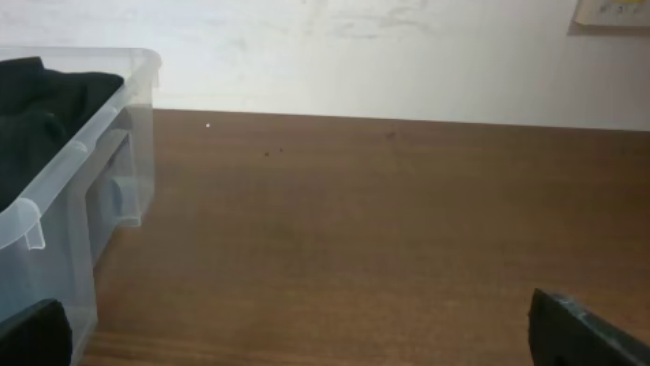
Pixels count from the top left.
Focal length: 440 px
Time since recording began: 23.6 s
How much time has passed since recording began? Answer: 23.6 s
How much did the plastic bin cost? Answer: I can't tell its price from the photo.
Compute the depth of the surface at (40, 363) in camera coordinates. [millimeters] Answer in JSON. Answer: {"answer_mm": 77}
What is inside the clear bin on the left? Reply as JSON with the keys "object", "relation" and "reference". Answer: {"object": "black cloth", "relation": "in", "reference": "clear plastic bin"}
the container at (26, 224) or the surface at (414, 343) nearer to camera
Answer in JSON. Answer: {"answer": "container at (26, 224)"}
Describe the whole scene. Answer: A mostly empty brown surface sits against a whitish wall with some scuffs. A clear plastic bin holding dark fabric stands at the left, and part of a pale fixture shows on the wall at the upper right. Dark gripper fingers poke in at the two lower corners.
